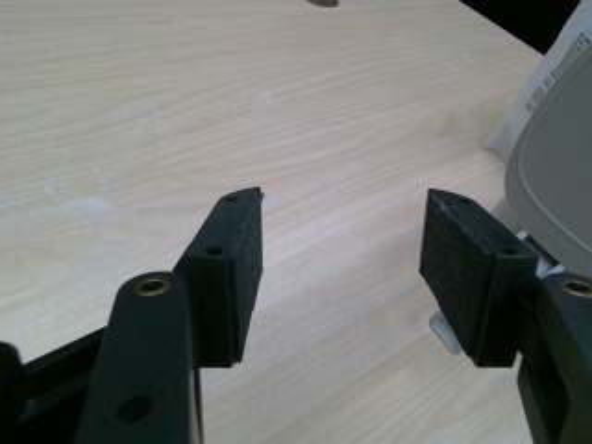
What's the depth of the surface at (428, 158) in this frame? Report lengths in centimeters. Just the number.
33.8
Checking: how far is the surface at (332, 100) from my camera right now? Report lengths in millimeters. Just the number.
369
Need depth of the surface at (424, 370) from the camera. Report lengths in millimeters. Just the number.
217
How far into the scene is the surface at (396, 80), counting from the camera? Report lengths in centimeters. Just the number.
41.5
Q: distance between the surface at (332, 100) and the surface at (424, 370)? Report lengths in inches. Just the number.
9.8
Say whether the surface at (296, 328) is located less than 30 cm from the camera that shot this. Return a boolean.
true
